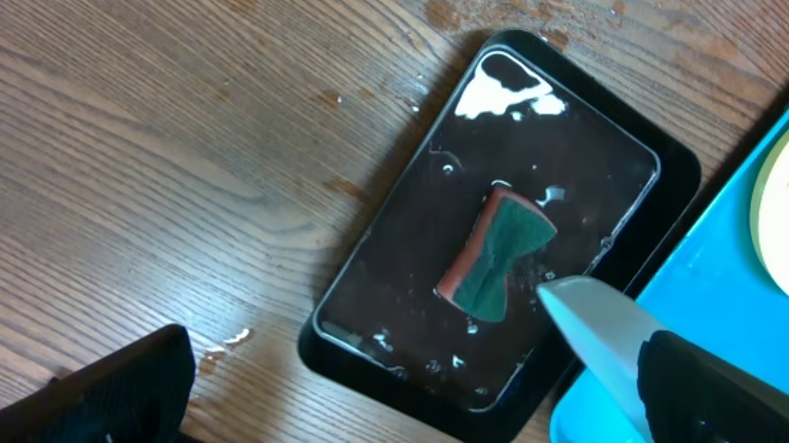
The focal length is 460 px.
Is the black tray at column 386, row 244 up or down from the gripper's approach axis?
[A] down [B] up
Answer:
A
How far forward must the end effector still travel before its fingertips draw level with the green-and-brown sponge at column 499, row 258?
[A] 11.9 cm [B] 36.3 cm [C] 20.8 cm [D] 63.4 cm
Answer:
C
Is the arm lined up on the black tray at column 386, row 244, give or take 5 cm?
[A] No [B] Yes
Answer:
A
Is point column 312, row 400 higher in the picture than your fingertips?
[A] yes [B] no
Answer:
B
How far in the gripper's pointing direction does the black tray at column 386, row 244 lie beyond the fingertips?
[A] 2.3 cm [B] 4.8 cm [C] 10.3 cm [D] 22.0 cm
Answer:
D
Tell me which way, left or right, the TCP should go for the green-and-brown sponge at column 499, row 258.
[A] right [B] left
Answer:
A
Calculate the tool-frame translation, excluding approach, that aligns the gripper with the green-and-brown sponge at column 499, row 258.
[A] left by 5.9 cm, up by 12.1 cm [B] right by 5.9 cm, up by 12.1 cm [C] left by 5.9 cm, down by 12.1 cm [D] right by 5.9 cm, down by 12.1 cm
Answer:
D
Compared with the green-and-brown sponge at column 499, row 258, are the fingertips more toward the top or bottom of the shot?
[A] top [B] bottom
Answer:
B
